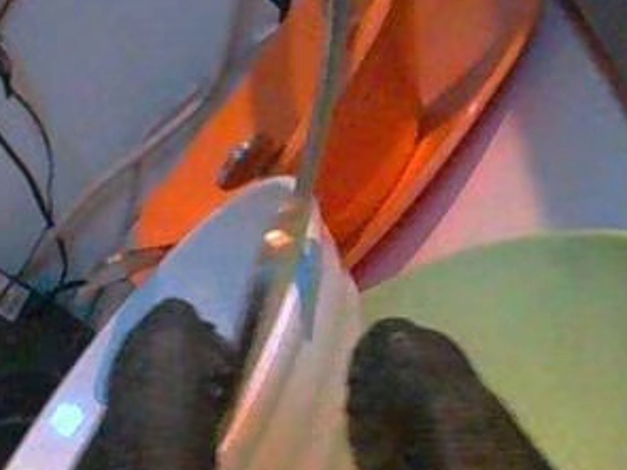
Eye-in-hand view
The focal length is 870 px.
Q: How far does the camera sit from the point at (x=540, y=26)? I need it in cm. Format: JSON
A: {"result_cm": 33.7}
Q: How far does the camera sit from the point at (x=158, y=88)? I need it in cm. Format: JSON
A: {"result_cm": 56.6}
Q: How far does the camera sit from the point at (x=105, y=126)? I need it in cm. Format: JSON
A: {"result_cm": 58.7}
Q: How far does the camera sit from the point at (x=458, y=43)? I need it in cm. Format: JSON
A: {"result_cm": 37.4}
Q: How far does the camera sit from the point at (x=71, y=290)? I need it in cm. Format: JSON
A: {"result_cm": 64.8}
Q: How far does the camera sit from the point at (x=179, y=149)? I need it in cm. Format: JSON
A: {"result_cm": 57.6}
